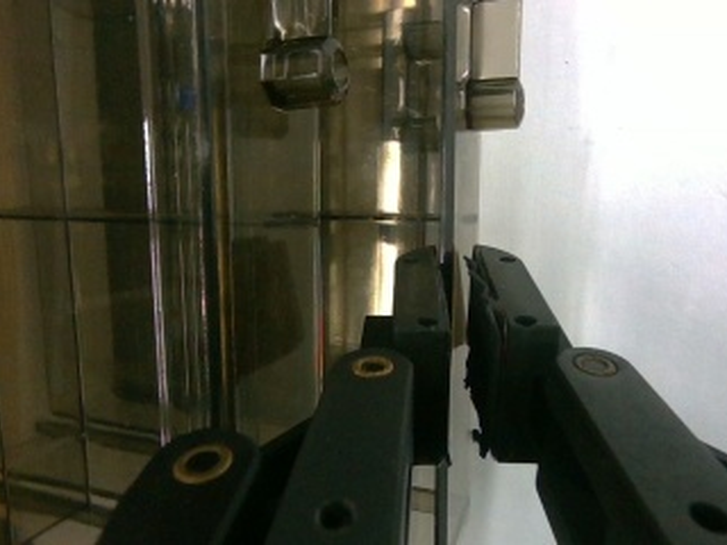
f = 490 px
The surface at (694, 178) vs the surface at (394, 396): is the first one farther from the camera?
Yep
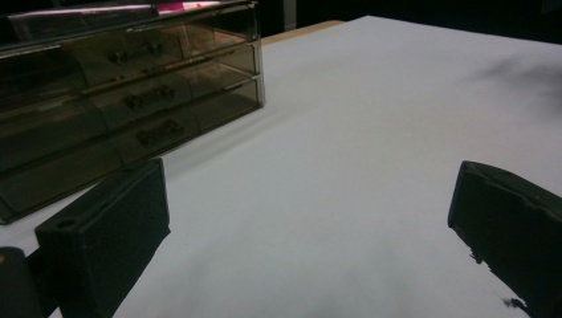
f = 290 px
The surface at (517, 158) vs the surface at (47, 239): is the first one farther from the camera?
Yep
